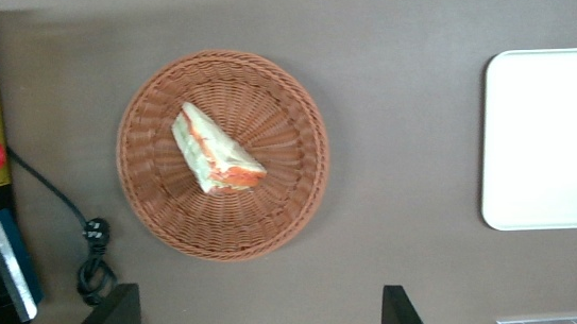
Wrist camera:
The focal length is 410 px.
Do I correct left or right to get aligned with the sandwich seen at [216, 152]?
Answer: The sandwich seen at [216, 152]? left.
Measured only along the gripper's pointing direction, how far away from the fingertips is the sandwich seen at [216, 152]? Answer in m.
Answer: 0.368 m from the fingertips.
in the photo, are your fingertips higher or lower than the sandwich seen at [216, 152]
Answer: In the photo, the fingertips appear lower than the sandwich seen at [216, 152].
